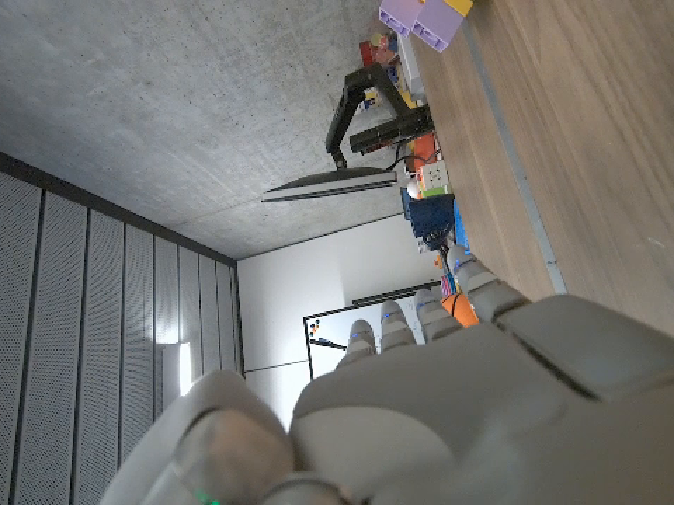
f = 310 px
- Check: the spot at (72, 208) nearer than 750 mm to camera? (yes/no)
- no
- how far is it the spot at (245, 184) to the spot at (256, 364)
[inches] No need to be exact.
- approx 54 in
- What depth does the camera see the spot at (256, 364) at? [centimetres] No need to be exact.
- It's about 244 cm away.
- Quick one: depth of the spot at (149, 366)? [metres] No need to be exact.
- The camera is 1.66 m from the spot at (149, 366).
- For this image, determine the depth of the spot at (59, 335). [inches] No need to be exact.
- About 50 in.
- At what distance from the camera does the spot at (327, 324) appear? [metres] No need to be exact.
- It's 2.09 m away.
